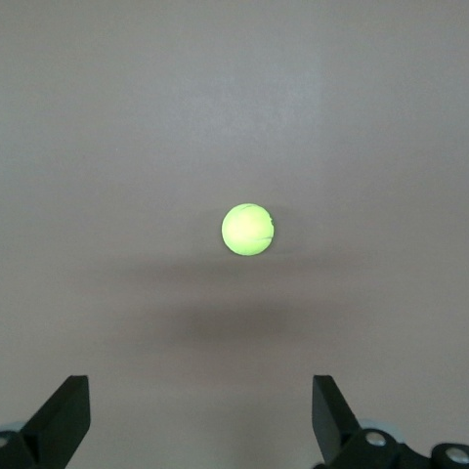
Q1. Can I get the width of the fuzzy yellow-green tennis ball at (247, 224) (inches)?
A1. That'd be about 2.6 inches.

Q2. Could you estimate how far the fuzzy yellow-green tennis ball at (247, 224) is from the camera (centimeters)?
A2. The depth is 47.4 centimeters.

